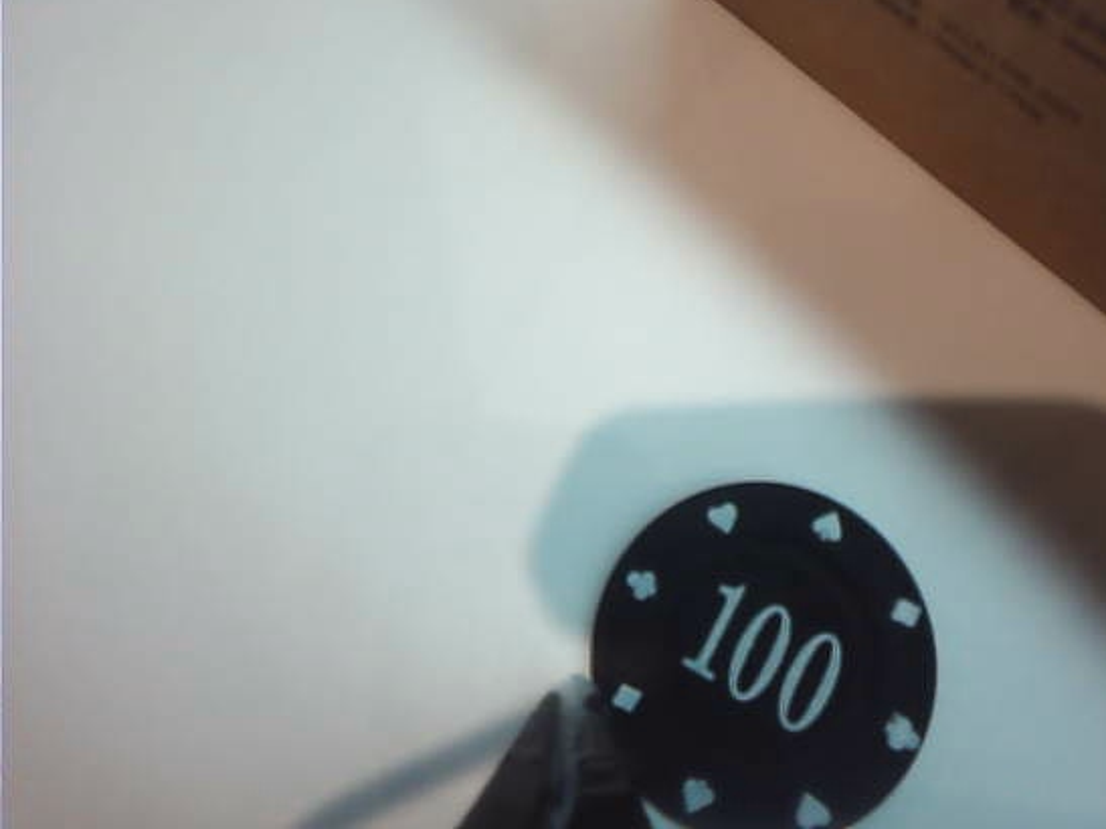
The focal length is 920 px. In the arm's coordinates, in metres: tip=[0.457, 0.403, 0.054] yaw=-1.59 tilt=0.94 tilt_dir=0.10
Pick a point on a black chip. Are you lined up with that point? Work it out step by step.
Black chip: at (765, 641)
Where the gripper would land, going straight down: (591, 699)
Gap right in the picture ≈ 0.020 m
Gap up in the picture ≈ 0.007 m
Picture right, in the arm's axes = (cos(yaw), sin(yaw)) = (cos(-1.59), sin(-1.59)) = (-0.019, -1.000)
Picture up, in the arm's axes = (-sin(yaw), cos(yaw)) = (1.000, -0.019)
Move = gap right * picture right + gap up * picture up = 0.020 * (-0.019, -1.000) + 0.007 * (1.000, -0.019) = (0.007, -0.020) m
Target = tip + move = (0.457, 0.403) + (0.007, -0.020) = (0.464, 0.383) m
Distance to move = sqrt(0.007^2 + (-0.020)^2) = 0.021 m
Lined up (within 0.02 m)? 0.021 >= 0.02, so no
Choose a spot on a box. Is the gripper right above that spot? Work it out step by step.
Box: at (1062, 31)
Where the gripper would land, going straight down: (591, 699)
Gap right in the picture ≈ 0.049 m
Gap up in the picture ≈ 0.057 m
Picture right, in the arm's axes = (cos(yaw), sin(yaw)) = (cos(-1.59), sin(-1.59)) = (-0.019, -1.000)
Picture up, in the arm's axes = (-sin(yaw), cos(yaw)) = (1.000, -0.019)
Move = gap right * picture right + gap up * picture up = 0.049 * (-0.019, -1.000) + 0.057 * (1.000, -0.019) = (0.056, -0.050) m
Target = tip + move = (0.457, 0.403) + (0.056, -0.050) = (0.513, 0.353) m
Distance to move = sqrt(0.056^2 + (-0.050)^2) = 0.075 m
Lined up (within 0.02 m)? 0.075 >= 0.02, so no
